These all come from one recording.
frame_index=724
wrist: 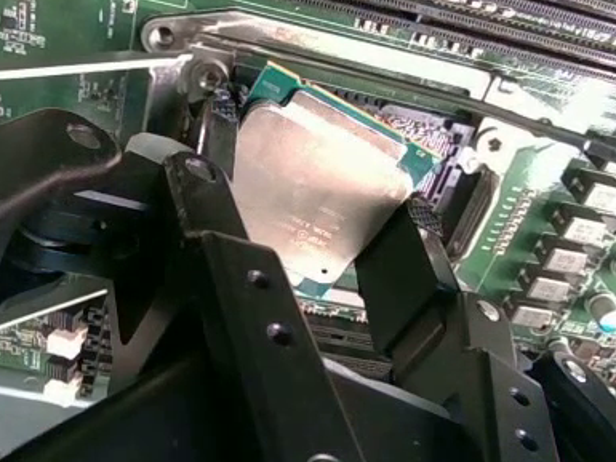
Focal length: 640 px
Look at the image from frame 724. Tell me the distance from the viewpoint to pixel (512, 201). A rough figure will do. about 171 millimeters
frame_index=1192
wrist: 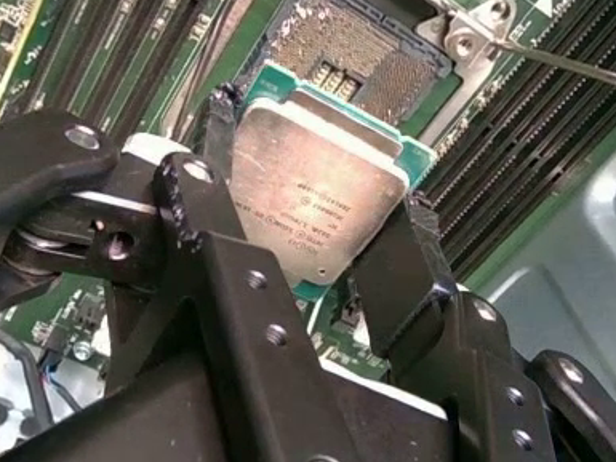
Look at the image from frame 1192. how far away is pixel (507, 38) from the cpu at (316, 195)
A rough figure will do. about 84 millimeters
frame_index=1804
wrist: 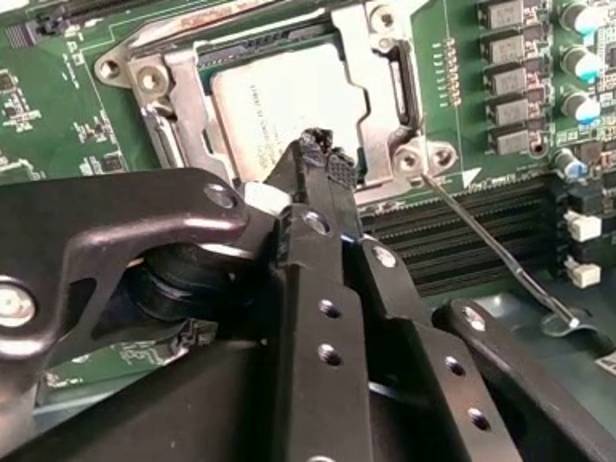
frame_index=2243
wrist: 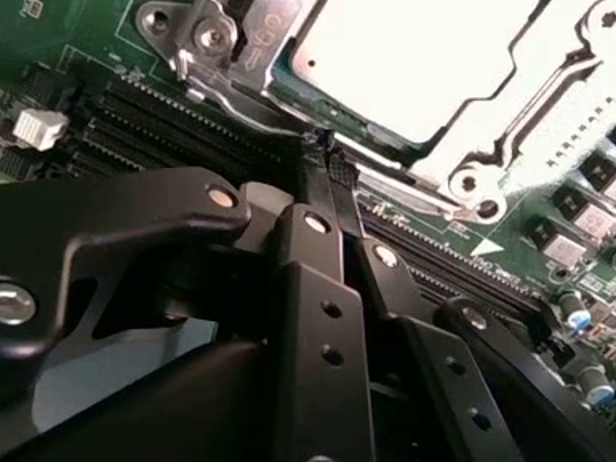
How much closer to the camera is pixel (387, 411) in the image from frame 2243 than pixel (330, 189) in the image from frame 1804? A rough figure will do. 57 millimeters
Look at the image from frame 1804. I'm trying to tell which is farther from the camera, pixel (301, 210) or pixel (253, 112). pixel (253, 112)
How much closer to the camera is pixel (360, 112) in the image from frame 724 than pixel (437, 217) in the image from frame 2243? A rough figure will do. 26 millimeters
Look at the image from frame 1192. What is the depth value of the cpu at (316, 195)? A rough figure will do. about 144 millimeters
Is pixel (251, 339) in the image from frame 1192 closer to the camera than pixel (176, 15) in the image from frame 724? yes
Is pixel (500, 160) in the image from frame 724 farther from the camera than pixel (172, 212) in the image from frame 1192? yes
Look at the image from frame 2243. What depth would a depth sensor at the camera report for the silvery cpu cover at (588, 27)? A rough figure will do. about 137 millimeters
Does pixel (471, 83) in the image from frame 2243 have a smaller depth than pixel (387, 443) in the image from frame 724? no
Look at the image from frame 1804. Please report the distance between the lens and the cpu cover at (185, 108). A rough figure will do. about 185 millimeters
